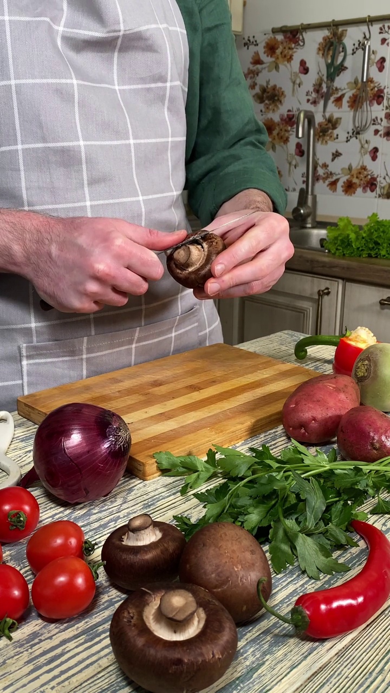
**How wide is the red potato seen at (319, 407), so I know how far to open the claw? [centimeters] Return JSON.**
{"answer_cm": 5.7}

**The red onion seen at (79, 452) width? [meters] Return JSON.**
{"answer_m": 0.083}

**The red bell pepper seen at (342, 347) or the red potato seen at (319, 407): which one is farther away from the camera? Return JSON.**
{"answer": "red bell pepper"}

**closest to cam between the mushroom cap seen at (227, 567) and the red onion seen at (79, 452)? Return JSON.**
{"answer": "mushroom cap"}

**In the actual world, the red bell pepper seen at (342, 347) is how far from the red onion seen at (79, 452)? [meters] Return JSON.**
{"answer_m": 0.394}

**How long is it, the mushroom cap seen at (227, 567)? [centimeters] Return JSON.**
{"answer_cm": 7.2}

